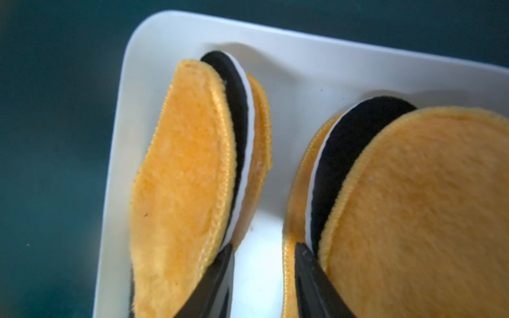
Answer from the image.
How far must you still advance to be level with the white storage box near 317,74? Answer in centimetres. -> 5.5 centimetres
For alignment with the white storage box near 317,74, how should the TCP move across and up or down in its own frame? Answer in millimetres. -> 31 millimetres to the right / 81 millimetres up
